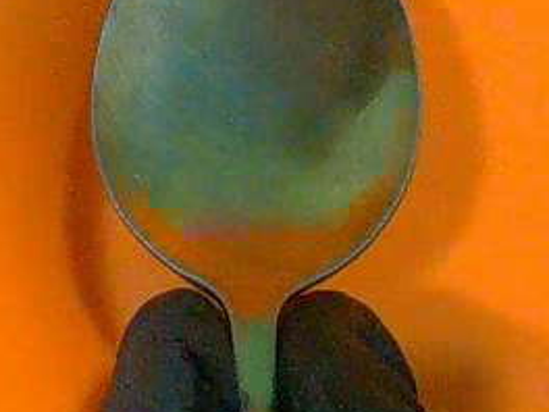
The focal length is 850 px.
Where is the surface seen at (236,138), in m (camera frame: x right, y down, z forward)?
(-0.005, -0.009, 0.111)

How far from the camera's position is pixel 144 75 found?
108 mm

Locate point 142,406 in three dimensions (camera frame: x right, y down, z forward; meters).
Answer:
(-0.011, 0.017, 0.071)

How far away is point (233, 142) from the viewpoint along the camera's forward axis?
0.111 meters

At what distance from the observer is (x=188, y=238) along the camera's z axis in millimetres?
108

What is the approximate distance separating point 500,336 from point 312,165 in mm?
45

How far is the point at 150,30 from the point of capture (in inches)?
4.25

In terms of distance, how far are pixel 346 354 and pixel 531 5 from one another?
3.40 inches

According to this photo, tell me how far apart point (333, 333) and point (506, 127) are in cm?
7.3

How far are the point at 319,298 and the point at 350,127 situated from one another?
3.2 centimetres

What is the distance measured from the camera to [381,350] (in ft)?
0.272

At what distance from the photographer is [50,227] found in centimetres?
12.0

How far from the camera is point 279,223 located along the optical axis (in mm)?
110

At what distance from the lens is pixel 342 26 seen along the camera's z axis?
11.6cm

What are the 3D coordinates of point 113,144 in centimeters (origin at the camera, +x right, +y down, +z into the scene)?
(-2.1, -0.8, 10.7)

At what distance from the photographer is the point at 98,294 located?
0.123 metres
